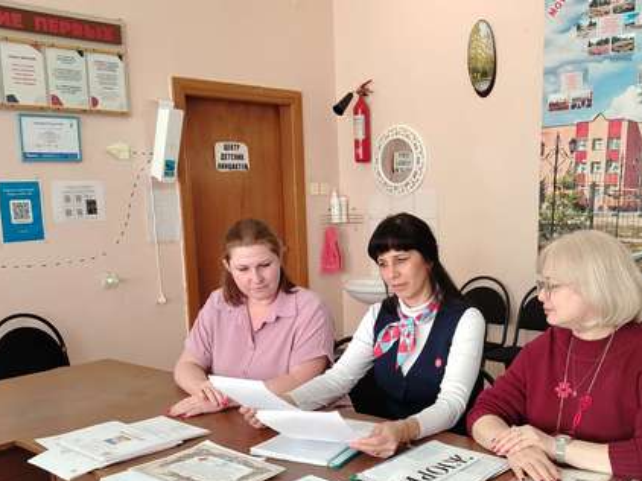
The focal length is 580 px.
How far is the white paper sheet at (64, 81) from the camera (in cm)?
310.7
